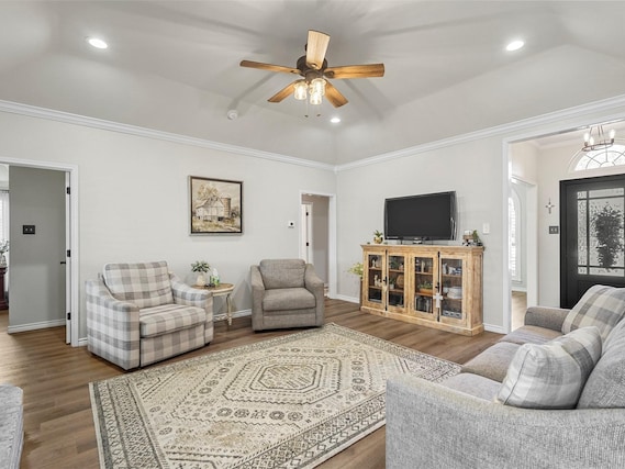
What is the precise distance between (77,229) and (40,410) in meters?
1.99

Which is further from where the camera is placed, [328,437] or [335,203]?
[335,203]

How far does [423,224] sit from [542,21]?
262 centimetres

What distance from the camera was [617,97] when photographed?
10.2 feet

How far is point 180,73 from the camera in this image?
3.28 metres

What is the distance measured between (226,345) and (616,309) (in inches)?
132

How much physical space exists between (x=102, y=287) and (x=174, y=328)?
0.95 meters

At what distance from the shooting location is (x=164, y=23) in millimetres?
2526

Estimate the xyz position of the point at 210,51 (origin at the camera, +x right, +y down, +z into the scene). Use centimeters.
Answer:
(-91, -164, 289)

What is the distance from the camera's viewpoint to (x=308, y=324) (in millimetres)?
4126

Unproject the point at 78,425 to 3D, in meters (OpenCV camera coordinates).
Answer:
(-1.51, 1.23, 2.10)

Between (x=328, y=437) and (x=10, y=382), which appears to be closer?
(x=328, y=437)

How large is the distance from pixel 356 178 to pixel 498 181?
7.71 feet

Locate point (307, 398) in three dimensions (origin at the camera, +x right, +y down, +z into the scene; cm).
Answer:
(-4, 122, 242)

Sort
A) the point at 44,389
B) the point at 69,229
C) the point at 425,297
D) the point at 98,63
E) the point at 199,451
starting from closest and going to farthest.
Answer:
the point at 199,451 → the point at 44,389 → the point at 98,63 → the point at 69,229 → the point at 425,297

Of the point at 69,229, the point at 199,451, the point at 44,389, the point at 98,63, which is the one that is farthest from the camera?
the point at 69,229

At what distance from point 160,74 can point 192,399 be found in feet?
10.1

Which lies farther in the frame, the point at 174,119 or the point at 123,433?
the point at 174,119

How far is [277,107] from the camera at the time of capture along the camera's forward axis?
421 cm

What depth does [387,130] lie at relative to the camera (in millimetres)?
4678

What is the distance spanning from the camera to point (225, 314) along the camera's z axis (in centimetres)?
468

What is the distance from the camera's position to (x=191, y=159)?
445 cm

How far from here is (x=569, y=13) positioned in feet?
7.72
